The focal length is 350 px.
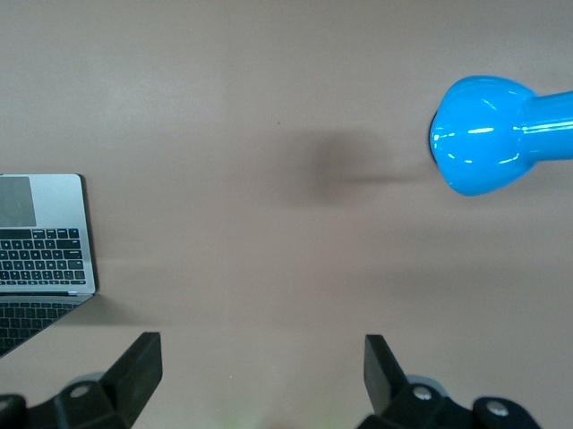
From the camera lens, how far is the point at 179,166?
56.7 centimetres

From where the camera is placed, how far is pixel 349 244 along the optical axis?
59.0cm

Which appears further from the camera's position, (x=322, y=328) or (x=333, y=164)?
(x=322, y=328)

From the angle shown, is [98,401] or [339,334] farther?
[339,334]

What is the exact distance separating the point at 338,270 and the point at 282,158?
214mm

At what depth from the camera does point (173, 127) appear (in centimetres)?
55.4

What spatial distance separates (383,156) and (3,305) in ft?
2.220

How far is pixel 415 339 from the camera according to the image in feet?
2.047

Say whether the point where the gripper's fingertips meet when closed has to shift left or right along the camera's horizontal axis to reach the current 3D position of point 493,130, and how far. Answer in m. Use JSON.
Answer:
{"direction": "right", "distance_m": 0.191}

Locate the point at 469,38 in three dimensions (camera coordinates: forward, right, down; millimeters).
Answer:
(526, 277, -272)

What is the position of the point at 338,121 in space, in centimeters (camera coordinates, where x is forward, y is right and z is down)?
(55.1, 8.0, -15.1)

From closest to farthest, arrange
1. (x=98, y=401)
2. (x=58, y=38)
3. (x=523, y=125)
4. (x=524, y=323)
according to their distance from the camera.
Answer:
1. (x=98, y=401)
2. (x=523, y=125)
3. (x=58, y=38)
4. (x=524, y=323)

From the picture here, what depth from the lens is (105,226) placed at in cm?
58.7

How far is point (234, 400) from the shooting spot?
2.138 ft

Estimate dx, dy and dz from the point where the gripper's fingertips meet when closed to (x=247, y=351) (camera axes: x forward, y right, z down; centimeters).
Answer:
(46.7, -6.4, 18.9)

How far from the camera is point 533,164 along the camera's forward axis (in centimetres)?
30.4

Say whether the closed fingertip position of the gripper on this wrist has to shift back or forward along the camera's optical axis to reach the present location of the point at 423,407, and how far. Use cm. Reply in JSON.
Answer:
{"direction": "back", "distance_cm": 6.7}

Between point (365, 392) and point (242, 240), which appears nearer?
point (242, 240)

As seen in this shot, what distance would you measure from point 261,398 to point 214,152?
1.515 ft

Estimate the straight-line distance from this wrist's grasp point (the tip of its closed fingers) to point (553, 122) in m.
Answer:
0.277

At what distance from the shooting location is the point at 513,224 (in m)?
0.581

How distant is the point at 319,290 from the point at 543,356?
432mm

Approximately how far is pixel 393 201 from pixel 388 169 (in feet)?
0.179

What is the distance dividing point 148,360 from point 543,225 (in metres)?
0.662

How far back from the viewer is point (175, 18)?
52.2 cm

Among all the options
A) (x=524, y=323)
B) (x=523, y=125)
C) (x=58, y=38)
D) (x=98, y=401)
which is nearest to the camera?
(x=98, y=401)

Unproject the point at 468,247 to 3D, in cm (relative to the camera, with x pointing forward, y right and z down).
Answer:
(59.0, 30.8, 5.4)
